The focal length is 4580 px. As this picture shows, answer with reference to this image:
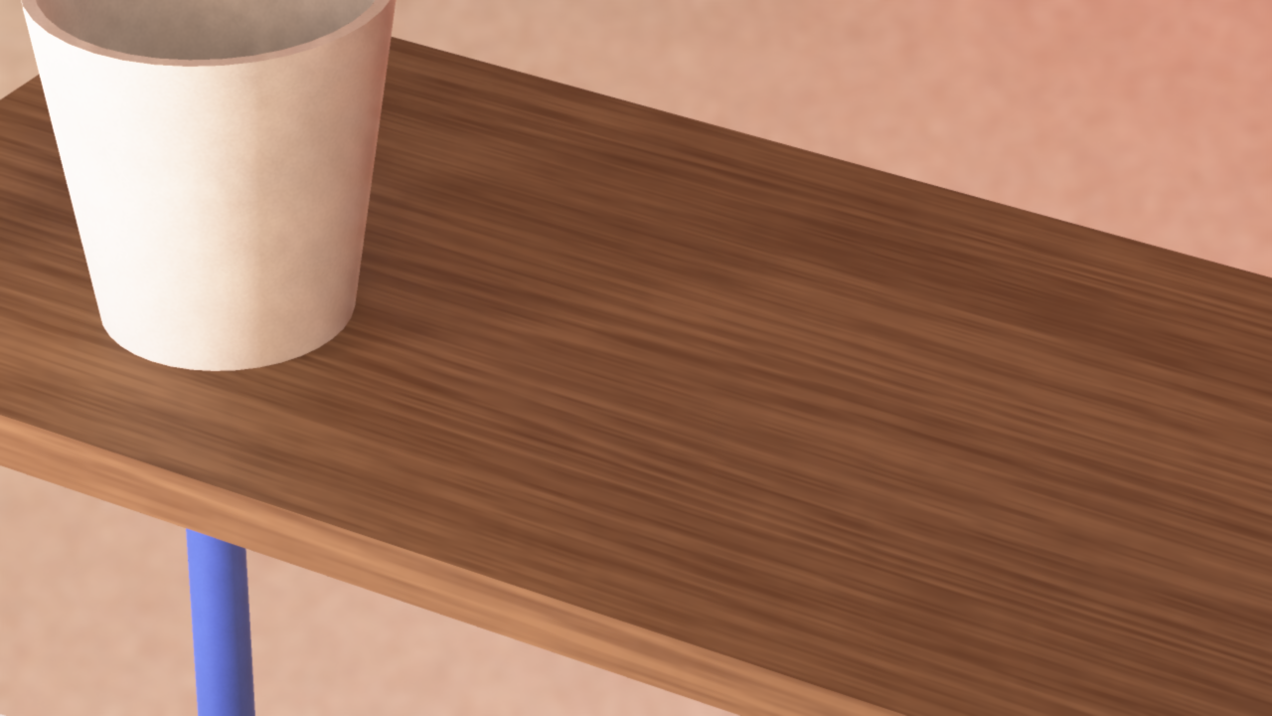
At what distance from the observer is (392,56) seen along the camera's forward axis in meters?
1.124

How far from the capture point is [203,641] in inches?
49.52

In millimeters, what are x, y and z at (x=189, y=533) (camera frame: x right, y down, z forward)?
(-121, 48, 1242)

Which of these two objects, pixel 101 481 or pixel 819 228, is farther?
pixel 819 228

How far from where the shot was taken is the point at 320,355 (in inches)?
39.45

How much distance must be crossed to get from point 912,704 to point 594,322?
6.25 inches

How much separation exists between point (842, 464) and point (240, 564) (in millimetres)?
324

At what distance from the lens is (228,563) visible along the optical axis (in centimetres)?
124.4

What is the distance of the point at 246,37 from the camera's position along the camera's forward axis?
3.355ft

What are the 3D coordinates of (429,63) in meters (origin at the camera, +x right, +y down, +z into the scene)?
(-0.050, -0.072, 1.121)

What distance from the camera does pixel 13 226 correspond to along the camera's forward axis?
1.052 metres

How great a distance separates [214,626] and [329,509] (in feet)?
1.023

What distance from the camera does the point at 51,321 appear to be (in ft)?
3.329

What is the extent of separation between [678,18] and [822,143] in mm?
206

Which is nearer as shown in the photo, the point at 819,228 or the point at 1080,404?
the point at 1080,404

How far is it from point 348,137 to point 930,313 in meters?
0.138

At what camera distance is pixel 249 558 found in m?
2.604

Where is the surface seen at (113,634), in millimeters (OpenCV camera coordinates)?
(-289, 153, 2539)

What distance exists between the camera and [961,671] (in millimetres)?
898

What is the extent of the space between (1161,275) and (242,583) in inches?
12.81
